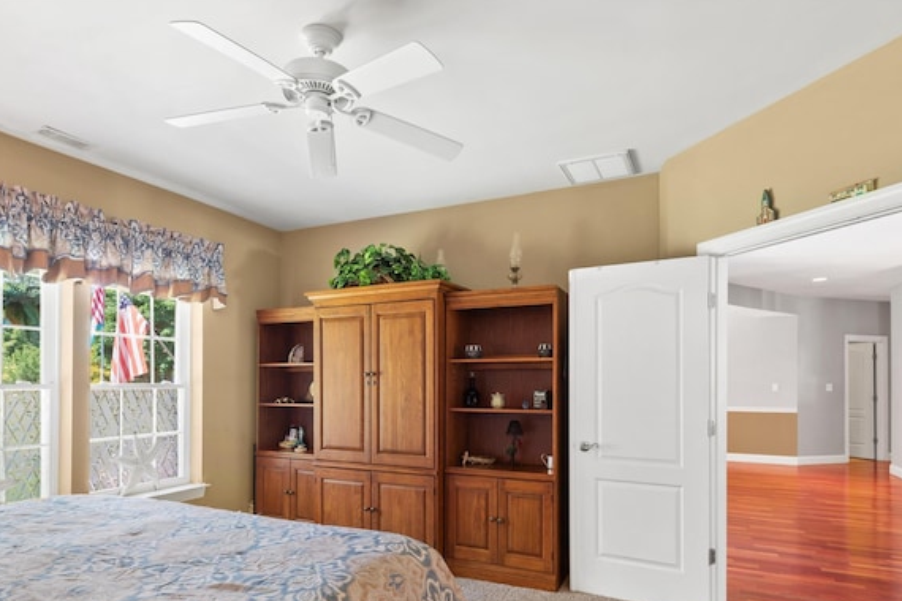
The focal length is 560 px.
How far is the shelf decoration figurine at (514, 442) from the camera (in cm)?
403.1
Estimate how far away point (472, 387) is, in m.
4.129
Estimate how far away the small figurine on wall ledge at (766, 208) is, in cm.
286.9
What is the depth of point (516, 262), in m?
3.998
